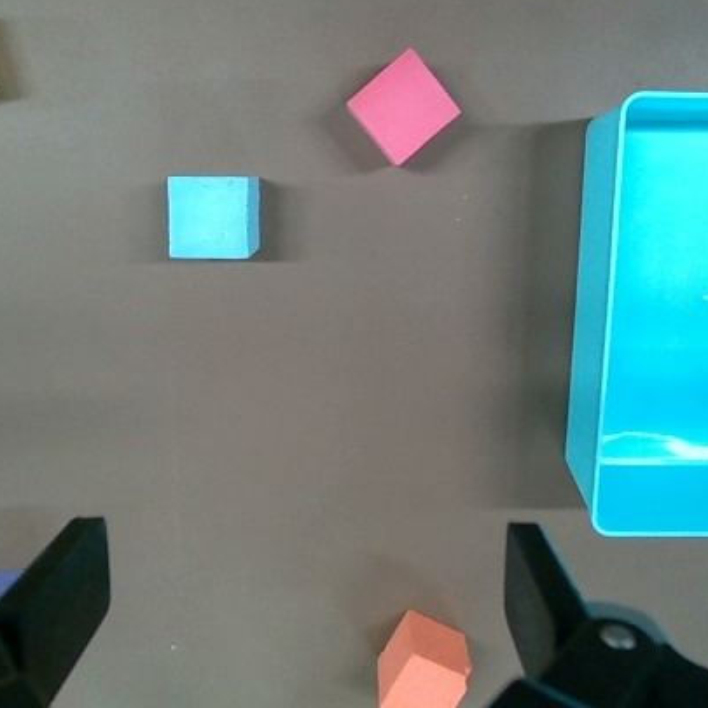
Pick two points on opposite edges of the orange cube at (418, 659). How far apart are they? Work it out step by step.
True size ≈ 8.5 cm
Opposite edges: (378, 659), (469, 659)
Size in pixels = 469 - 378 = 91 px
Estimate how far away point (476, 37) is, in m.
0.54
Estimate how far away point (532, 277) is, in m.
0.57
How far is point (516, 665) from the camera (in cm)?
64.0
